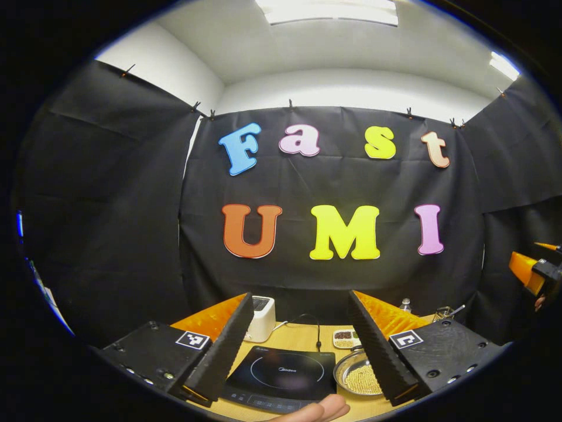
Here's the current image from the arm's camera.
- Could you estimate how far pixel (343, 139) is from the camera?
- Around 36.4 in.
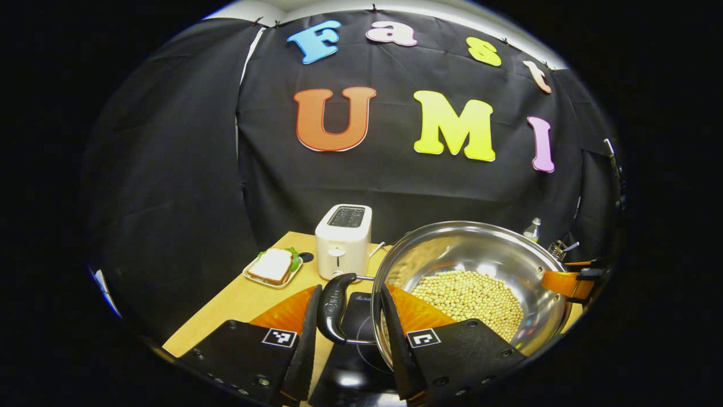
- Could you estimate how far pixel (312, 121) is from the camera?
- Around 23.9 in.
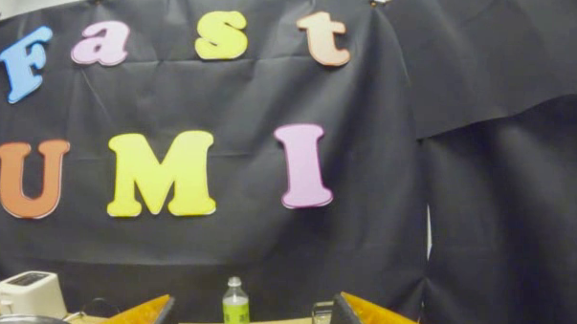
- Could you estimate how far pixel (407, 48) is from the camera?
- Around 42.8 in.
